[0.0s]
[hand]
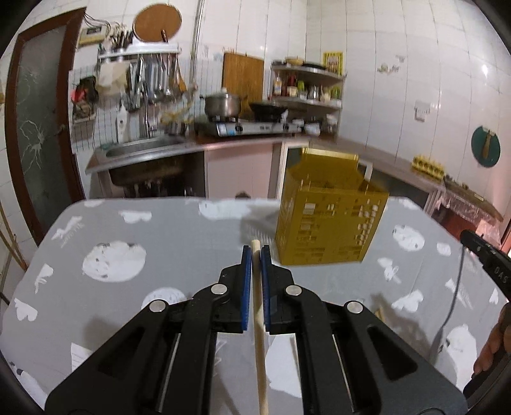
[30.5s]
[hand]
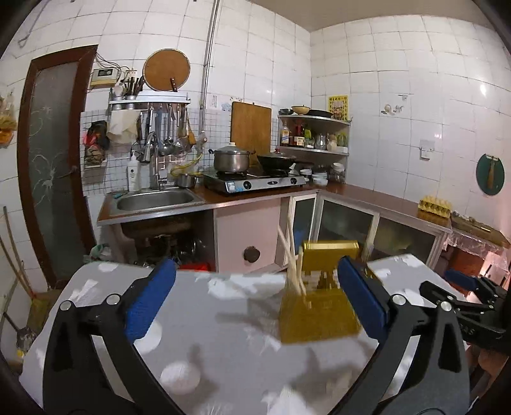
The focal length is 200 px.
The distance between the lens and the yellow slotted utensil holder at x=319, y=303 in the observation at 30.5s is 0.25 m.
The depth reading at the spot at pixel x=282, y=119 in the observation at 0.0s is 1.48 m.
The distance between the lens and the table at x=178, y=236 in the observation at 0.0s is 0.32 m.
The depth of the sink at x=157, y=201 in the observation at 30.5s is 1.01 m.
